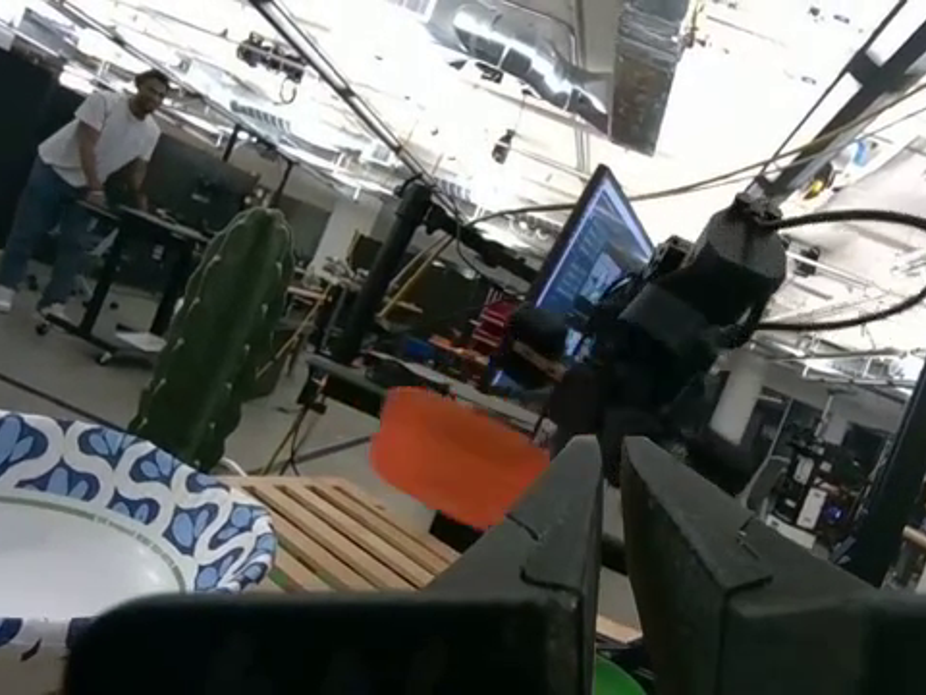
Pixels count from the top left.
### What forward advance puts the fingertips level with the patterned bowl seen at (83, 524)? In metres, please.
approximately 0.131m

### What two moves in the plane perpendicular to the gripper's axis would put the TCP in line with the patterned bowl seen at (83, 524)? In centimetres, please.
21.6cm to the left, then 10.6cm down

